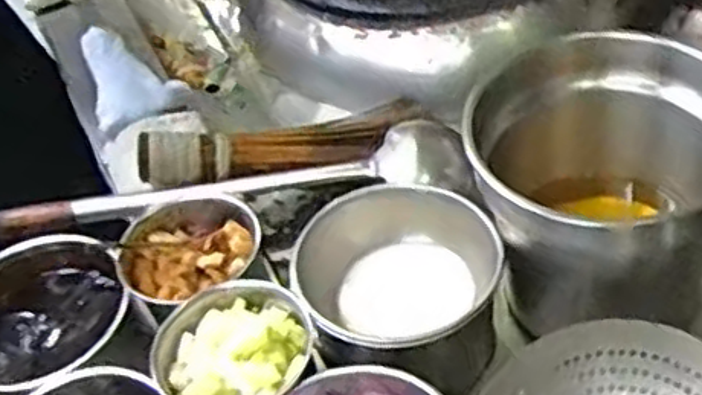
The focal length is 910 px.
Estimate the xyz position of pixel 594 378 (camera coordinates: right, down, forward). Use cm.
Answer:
(19.8, 14.7, 70.9)

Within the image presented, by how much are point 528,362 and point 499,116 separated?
0.23 m

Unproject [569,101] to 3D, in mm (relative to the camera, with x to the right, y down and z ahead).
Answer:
(191, -84, 779)

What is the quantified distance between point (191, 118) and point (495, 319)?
1.401 feet

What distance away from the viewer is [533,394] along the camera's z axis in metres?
0.71

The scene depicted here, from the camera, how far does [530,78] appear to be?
2.619 feet

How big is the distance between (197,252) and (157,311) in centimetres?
6.8

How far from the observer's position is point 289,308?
0.77m

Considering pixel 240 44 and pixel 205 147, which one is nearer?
pixel 205 147

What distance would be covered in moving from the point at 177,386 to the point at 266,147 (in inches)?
12.45

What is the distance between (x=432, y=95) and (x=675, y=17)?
0.33m

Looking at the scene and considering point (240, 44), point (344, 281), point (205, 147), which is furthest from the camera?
point (240, 44)

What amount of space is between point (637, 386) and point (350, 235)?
292mm

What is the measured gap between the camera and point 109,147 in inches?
40.60

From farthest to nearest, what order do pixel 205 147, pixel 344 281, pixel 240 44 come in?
pixel 240 44 → pixel 205 147 → pixel 344 281

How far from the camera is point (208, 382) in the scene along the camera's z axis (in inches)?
28.73

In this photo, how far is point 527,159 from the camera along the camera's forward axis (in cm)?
81.5

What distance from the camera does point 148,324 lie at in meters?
0.80

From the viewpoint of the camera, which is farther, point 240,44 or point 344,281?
point 240,44

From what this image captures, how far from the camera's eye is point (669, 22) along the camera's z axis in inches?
43.56

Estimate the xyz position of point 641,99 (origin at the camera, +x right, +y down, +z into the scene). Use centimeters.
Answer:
(25.1, -8.5, 76.4)

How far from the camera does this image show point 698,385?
0.68 meters
